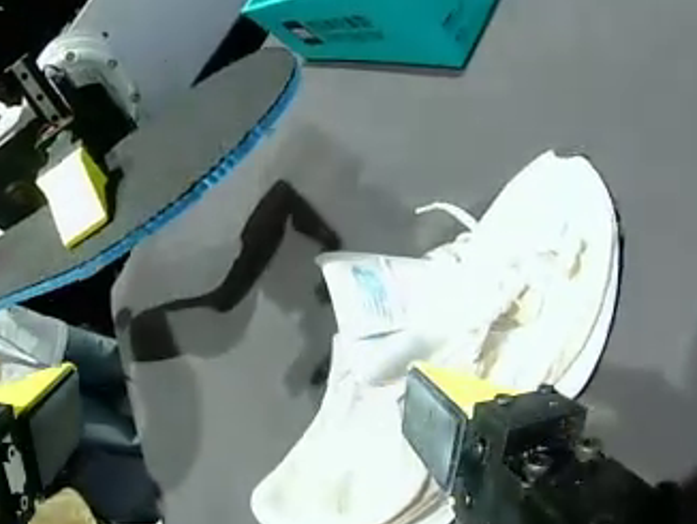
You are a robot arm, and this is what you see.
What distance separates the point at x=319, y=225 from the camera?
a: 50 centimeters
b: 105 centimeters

a: 50 centimeters

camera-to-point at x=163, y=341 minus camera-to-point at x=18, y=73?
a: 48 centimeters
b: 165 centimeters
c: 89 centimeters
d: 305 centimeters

a: 48 centimeters

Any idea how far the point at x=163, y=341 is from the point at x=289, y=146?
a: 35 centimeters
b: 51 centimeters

a: 35 centimeters

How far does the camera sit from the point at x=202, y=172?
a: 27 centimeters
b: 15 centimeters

b: 15 centimeters

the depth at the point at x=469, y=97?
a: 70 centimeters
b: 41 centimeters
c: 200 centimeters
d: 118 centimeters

b: 41 centimeters

